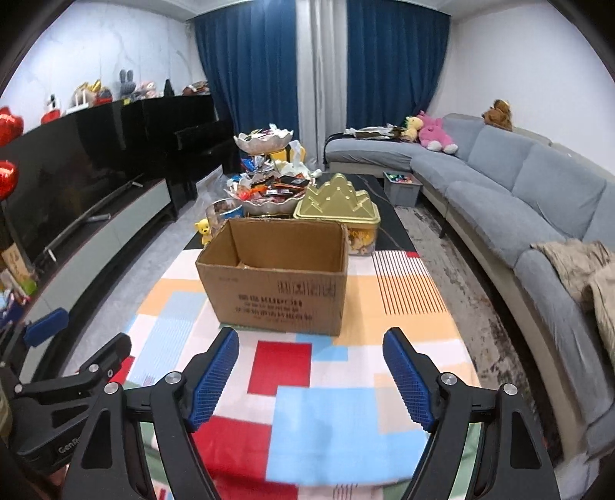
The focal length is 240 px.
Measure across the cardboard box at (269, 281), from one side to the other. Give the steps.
Real size ≈ 20.3 cm
Edge pixels: (266, 328), (275, 220)
Apparent size = √((275 − 266)² + (328 − 220)²) = 108 px
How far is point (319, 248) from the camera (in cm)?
46.6
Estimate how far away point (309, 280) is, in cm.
32.5
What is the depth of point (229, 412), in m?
0.294
